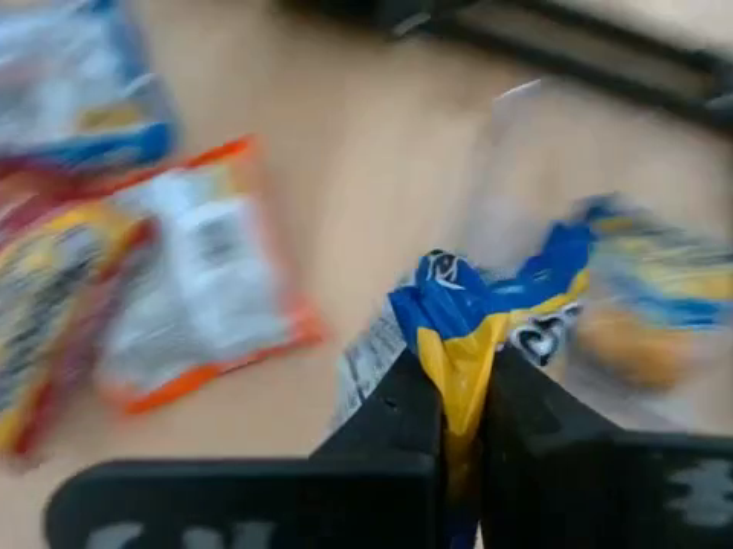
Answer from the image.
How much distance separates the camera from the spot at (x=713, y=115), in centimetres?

40.2cm.

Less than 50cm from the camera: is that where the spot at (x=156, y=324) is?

Yes.

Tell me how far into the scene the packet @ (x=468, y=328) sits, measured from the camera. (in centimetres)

8.8cm.

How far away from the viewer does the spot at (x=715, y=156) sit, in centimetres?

40.1cm.

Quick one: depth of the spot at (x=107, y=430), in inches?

10.5in.

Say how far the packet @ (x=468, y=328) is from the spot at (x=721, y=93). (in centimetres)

46.2cm.

